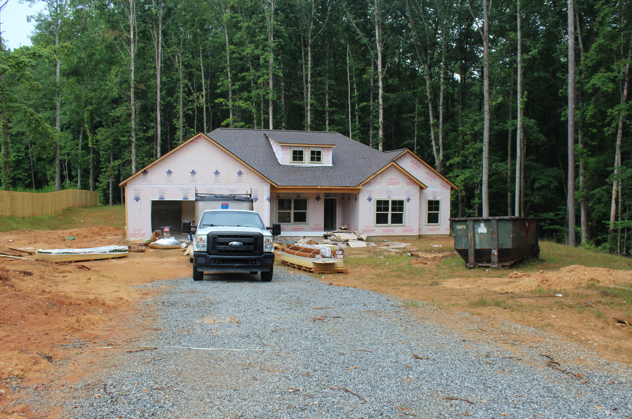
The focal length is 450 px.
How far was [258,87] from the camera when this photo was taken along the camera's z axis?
43.1 metres

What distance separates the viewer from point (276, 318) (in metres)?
7.81

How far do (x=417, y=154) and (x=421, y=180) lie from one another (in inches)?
753

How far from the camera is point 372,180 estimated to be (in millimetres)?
25688

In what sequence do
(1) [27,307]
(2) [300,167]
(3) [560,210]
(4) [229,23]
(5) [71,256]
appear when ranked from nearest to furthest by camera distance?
(1) [27,307]
(5) [71,256]
(2) [300,167]
(3) [560,210]
(4) [229,23]

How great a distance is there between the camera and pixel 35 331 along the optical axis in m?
6.38

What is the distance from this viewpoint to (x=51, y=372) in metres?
4.90

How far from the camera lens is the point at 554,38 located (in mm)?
34500

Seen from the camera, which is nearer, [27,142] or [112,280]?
[112,280]

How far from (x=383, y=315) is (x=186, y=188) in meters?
17.4

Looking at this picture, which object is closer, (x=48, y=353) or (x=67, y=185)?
(x=48, y=353)

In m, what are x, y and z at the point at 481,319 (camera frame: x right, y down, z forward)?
(2.84, 1.89, 7.77)

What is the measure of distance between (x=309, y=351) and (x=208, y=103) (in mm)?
43918

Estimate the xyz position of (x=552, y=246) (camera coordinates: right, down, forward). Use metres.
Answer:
(11.72, 1.83, 22.41)

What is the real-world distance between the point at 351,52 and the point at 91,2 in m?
25.7

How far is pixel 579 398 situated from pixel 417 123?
40.8 metres

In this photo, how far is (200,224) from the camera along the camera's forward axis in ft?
41.8

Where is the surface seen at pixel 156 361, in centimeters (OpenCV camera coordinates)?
(-191, 181, 541)

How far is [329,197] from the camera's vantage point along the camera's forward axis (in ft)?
92.2

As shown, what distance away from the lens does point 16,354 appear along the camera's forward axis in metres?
5.28

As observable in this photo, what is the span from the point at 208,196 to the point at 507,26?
78.6ft

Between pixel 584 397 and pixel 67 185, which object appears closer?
pixel 584 397

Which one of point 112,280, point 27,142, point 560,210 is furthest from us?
point 27,142
